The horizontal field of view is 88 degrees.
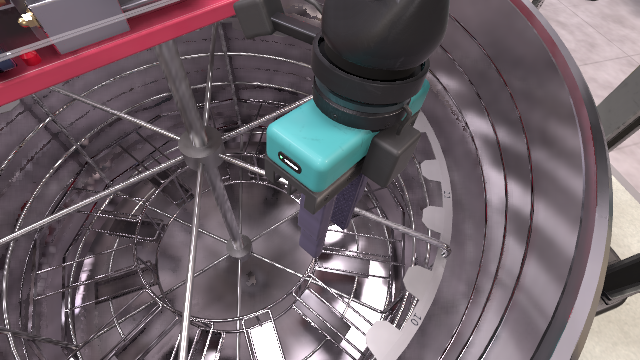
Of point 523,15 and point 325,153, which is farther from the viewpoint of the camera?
point 523,15

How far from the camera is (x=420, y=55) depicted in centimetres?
16.4

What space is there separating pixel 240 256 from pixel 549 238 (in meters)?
0.603

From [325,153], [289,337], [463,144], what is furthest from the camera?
[289,337]

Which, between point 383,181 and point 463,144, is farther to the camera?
point 463,144

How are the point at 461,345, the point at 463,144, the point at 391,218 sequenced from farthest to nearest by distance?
the point at 391,218, the point at 463,144, the point at 461,345

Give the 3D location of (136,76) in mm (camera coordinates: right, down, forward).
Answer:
(-394, -222, 709)

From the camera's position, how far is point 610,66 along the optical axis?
2.068m

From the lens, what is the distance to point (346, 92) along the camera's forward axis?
0.589 feet

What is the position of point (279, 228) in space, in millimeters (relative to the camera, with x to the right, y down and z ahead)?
(-110, 132, 897)

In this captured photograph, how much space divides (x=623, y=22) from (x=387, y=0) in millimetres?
3267

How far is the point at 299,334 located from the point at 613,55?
2.654m

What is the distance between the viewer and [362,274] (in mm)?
701

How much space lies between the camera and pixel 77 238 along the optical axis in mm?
707

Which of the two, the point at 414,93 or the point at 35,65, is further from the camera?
the point at 35,65

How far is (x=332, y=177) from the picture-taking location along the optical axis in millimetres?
196

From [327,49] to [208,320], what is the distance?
51.3cm

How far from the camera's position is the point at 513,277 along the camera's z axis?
267 millimetres

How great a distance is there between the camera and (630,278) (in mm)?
891

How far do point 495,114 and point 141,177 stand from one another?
446 mm

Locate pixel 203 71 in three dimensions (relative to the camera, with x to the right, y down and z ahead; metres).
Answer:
(-0.273, -0.254, 0.775)

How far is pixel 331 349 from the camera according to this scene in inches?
28.37

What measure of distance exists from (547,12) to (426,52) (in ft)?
9.700
